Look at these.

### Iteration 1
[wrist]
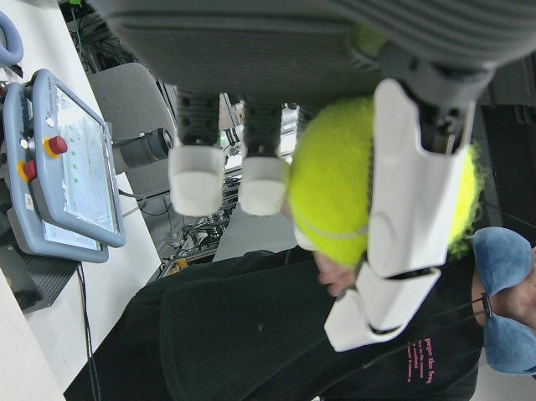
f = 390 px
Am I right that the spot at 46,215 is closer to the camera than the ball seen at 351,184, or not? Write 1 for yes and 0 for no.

0

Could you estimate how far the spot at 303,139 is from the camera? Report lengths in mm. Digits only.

117

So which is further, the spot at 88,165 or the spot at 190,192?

spot at 88,165

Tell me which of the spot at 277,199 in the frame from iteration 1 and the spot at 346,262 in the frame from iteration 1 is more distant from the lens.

spot at 277,199 in the frame from iteration 1

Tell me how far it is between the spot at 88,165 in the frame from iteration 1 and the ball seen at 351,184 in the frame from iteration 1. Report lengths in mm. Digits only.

783


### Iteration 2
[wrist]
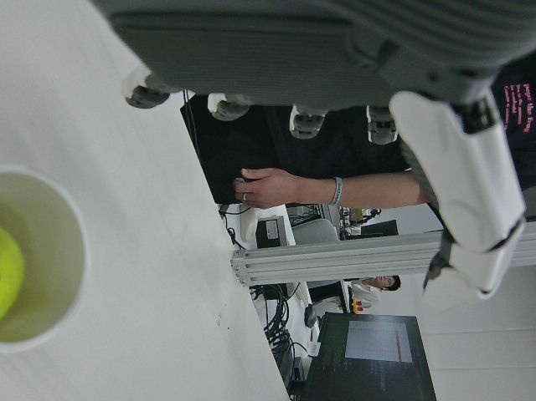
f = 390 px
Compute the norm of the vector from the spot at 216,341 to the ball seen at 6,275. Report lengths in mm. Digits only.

405

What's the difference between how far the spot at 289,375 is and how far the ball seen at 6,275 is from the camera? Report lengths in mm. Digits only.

854

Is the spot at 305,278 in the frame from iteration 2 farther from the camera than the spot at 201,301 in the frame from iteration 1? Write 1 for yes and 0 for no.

0

